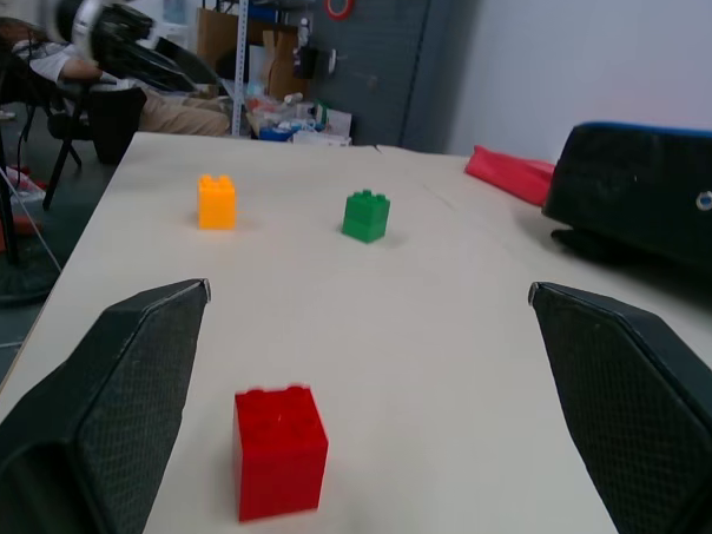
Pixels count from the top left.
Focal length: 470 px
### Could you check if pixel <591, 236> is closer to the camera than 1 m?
yep

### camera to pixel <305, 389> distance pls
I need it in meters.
0.182

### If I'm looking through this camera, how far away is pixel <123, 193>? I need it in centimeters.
43.2

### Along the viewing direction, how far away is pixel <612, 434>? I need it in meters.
0.073

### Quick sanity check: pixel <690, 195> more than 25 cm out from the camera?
yep

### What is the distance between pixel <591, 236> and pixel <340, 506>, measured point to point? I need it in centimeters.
39.3

